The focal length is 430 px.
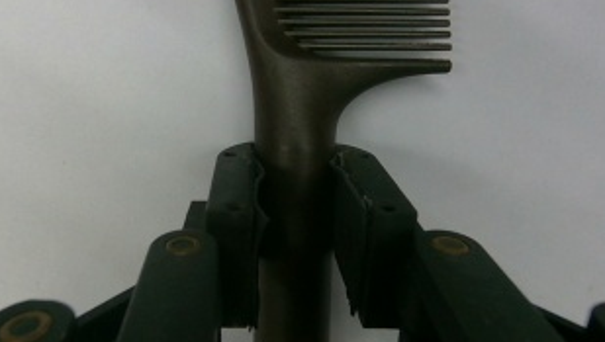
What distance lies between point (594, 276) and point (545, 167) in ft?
0.109

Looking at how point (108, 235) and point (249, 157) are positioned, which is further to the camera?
point (108, 235)

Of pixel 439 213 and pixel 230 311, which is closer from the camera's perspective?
pixel 230 311

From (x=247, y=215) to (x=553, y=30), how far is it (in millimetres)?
90

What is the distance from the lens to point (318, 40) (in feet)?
0.244

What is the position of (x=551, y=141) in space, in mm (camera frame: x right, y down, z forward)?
(61, -7, 112)

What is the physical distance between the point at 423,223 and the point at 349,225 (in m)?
0.047

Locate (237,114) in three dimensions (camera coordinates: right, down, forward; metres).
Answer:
(-0.016, -0.014, 0.104)

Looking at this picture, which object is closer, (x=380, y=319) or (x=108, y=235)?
(x=380, y=319)

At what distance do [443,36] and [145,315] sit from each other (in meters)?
0.070

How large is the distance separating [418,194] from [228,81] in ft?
0.182

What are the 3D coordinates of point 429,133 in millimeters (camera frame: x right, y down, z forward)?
(31, -9, 109)

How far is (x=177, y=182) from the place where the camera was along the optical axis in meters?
0.106

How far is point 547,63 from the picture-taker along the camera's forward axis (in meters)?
0.109

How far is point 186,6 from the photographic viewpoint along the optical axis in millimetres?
98

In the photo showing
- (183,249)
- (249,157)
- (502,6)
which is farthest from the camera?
(502,6)

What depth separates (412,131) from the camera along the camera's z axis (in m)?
0.109

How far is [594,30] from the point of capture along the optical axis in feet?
0.354

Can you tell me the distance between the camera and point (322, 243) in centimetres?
8.1

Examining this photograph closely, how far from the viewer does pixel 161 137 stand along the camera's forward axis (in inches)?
4.07

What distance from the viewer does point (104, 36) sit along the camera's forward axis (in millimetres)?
98

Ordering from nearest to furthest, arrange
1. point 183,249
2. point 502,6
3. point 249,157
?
point 183,249, point 249,157, point 502,6
